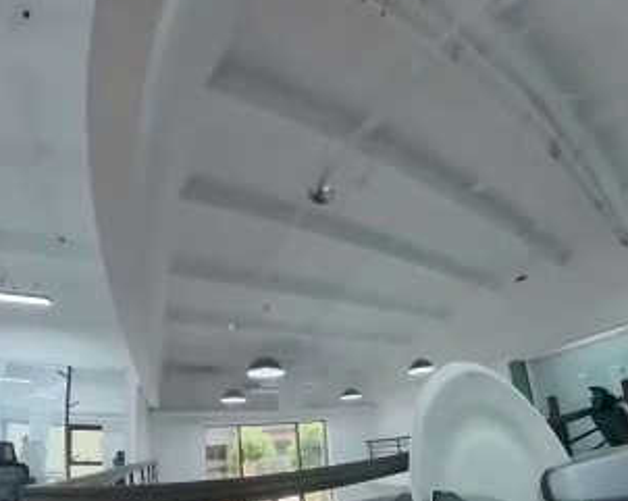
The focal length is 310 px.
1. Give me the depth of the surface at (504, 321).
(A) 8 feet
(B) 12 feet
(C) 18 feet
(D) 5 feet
(C)
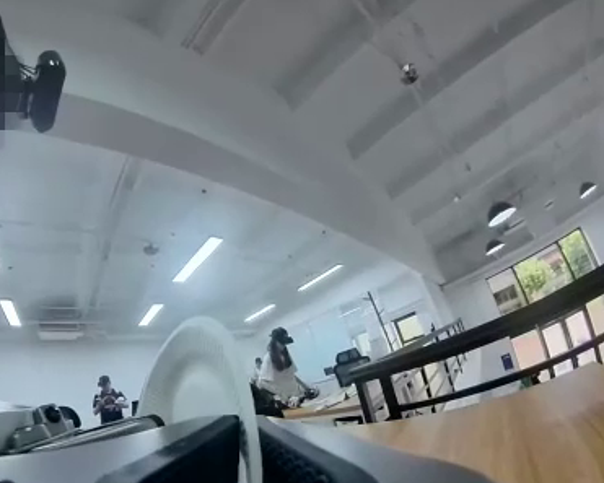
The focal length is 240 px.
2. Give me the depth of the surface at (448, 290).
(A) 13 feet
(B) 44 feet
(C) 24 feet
(C)
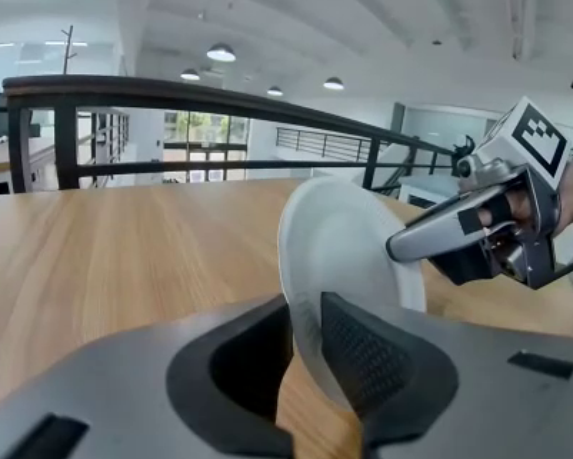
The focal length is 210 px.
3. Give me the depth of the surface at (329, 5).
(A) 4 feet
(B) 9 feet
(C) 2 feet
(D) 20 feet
(B)
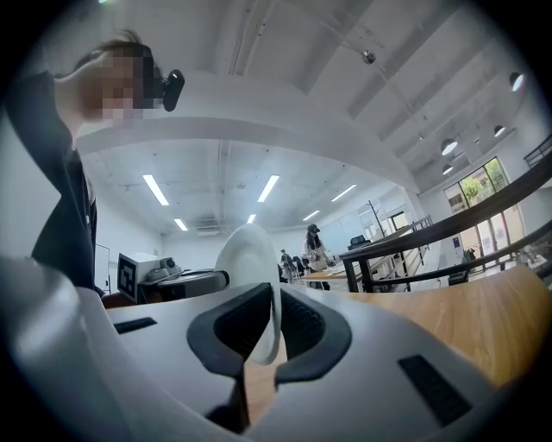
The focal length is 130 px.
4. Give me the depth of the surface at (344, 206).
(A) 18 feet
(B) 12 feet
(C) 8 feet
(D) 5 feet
(A)
